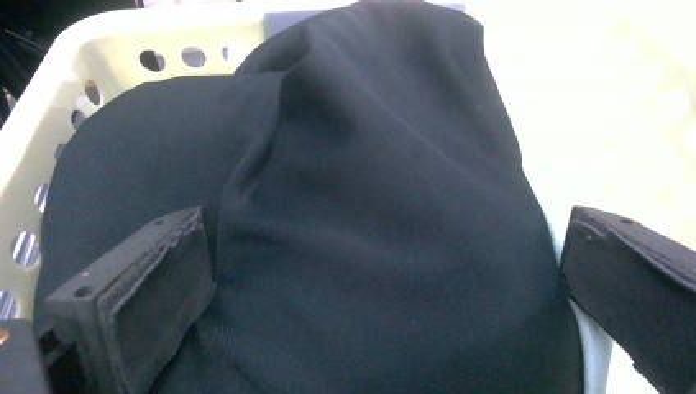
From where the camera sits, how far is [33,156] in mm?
95

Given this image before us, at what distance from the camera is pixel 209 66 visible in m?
0.140

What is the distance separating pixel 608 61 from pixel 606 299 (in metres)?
0.254

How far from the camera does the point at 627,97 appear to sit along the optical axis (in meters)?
0.232

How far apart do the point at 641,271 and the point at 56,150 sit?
13.5cm

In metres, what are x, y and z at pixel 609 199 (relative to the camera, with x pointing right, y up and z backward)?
(0.138, -0.001, -0.186)

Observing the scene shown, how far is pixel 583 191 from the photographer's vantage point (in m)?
0.189

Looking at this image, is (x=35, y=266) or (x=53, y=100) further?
(x=53, y=100)

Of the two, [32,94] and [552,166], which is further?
[552,166]

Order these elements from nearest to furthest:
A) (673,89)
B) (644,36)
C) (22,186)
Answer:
(22,186), (673,89), (644,36)

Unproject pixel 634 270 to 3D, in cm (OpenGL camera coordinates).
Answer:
(5.3, -1.3, -6.5)

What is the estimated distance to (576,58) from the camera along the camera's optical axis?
0.255m

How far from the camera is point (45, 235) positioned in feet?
0.279

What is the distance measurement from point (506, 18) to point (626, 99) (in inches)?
4.27

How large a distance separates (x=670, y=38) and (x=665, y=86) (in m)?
0.064

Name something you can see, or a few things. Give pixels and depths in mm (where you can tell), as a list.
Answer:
- pale yellow perforated basket [99, 48]: 123 mm
- bunched black cloth [370, 189]

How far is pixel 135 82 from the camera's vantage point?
0.446 ft

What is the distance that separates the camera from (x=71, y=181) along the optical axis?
9.0 centimetres
